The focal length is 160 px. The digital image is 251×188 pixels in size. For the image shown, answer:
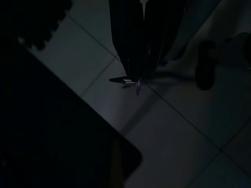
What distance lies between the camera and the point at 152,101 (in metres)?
0.679

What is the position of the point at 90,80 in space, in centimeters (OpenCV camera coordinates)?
(-16.3, -7.4, 72.0)

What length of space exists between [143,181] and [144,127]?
24.2cm

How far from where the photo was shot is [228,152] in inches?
25.52

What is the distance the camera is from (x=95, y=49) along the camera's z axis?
0.722m

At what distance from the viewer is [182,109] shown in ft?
2.174

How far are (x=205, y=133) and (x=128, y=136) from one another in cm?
32.6

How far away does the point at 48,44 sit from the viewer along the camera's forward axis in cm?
75.8

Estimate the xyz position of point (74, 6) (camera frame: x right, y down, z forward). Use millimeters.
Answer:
(-248, -437, 747)

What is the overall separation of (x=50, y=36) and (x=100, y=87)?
0.362 m

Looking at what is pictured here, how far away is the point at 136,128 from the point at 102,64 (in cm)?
32.5

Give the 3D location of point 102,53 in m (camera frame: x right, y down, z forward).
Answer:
(-0.104, -0.200, 0.716)

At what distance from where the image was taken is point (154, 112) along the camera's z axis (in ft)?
2.225

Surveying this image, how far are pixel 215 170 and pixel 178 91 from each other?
373 millimetres

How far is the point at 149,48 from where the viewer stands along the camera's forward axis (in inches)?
2.89

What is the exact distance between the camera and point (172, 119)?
0.668 metres

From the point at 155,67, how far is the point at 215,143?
2.331 ft

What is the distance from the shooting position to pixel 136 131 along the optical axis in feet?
2.253
